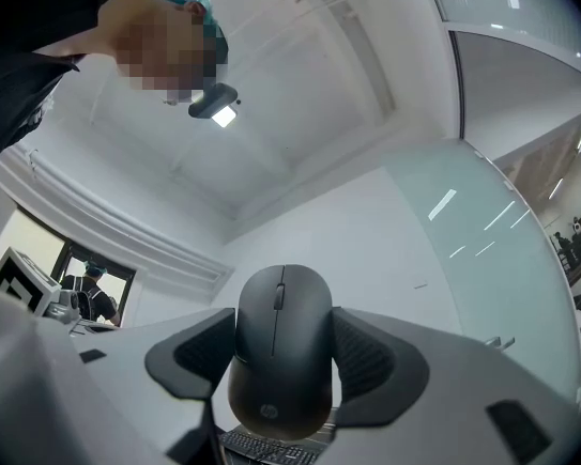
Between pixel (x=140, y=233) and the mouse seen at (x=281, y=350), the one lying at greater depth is pixel (x=140, y=233).
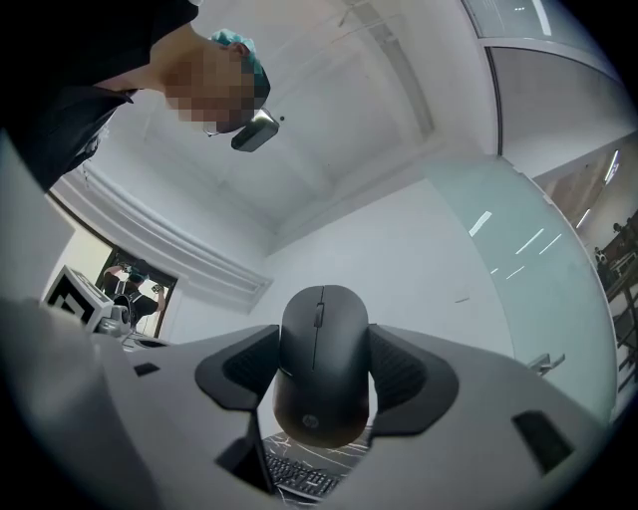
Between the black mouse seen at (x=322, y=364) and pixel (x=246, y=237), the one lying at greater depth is pixel (x=246, y=237).
